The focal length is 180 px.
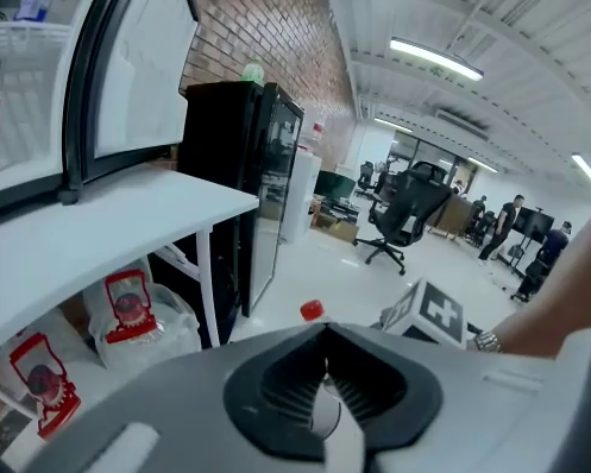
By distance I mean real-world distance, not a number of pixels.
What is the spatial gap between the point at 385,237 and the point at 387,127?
4.268m

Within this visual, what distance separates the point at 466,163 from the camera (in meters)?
3.566

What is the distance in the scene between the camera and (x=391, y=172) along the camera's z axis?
4.472 meters

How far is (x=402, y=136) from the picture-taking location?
4053 mm

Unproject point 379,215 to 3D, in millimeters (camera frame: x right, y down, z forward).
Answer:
(849, -214, 1677)

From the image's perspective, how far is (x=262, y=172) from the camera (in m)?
0.612

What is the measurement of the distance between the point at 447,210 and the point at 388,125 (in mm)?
2824

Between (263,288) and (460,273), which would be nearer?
(263,288)

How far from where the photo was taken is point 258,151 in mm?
569

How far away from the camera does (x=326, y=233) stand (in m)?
2.093

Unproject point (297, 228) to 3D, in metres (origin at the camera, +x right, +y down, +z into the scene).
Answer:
(0.021, -0.072, 1.665)

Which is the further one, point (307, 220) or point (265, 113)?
point (307, 220)

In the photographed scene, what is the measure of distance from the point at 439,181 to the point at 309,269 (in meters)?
1.287

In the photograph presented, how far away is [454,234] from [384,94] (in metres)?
3.799

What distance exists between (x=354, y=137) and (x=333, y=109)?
247.4 centimetres

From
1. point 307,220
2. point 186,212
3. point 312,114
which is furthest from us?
point 307,220

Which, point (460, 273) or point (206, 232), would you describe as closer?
point (206, 232)

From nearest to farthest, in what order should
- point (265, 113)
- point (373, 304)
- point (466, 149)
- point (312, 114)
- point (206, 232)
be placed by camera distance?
point (206, 232)
point (265, 113)
point (373, 304)
point (312, 114)
point (466, 149)

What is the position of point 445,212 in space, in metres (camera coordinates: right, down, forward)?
(3.446, -0.583, 3.292)

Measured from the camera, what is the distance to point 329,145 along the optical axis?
3043mm

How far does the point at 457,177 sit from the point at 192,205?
20.248 ft

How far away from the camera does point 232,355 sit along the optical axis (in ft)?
0.229

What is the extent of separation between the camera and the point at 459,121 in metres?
2.493
